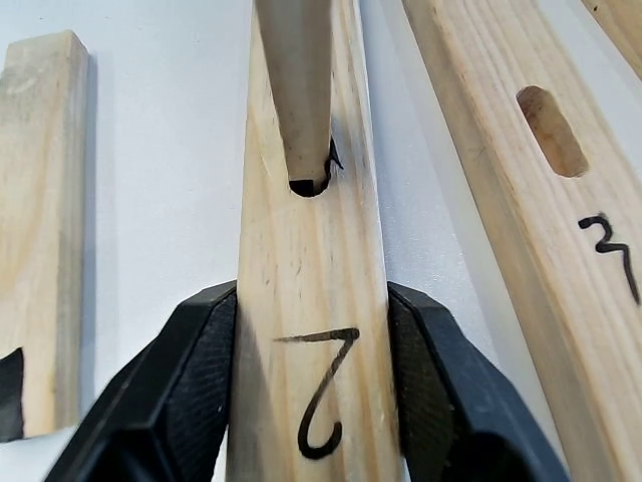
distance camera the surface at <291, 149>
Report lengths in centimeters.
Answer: That's 8.2 centimeters.
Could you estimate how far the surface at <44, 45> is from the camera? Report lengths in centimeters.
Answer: Depth: 12.6 centimeters.
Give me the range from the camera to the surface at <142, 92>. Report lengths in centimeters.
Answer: Maybe 13.4 centimeters.
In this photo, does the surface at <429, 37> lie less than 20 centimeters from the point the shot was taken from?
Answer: Yes
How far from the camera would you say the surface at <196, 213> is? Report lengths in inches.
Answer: I'd estimate 4.6 inches.
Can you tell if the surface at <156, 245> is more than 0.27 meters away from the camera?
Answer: No
